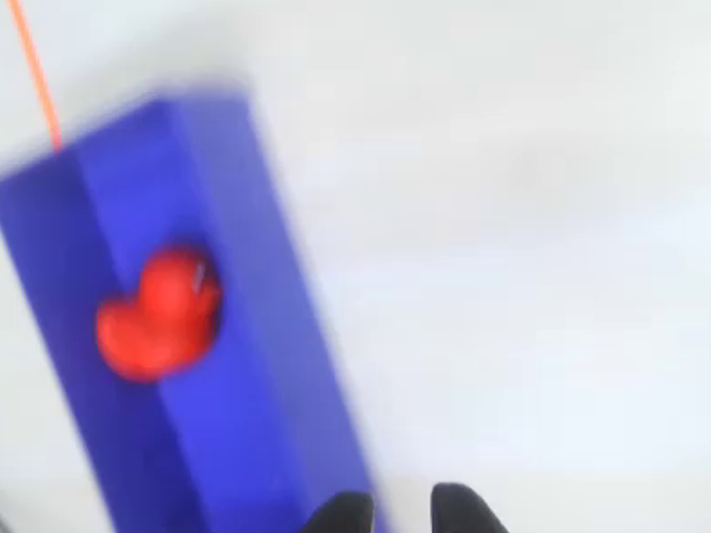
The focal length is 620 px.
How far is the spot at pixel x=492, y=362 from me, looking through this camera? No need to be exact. 26 cm
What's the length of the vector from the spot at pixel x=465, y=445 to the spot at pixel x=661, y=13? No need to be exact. 18 cm
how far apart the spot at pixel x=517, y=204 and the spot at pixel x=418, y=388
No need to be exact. 9 cm
